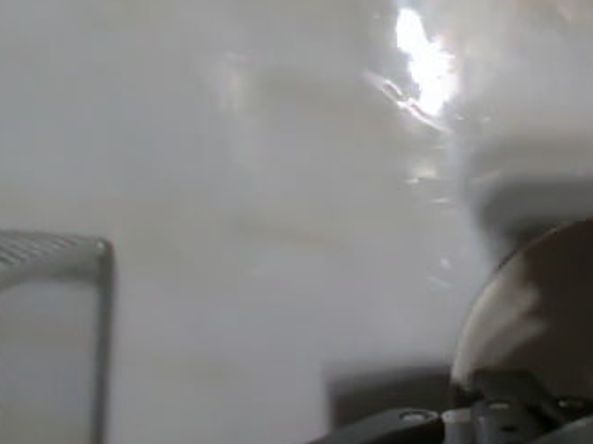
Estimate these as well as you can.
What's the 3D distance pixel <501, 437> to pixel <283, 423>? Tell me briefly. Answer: Approximately 4.9 in.
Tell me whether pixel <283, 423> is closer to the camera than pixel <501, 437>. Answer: Nope.
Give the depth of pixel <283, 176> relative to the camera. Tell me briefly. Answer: 9.0 in.
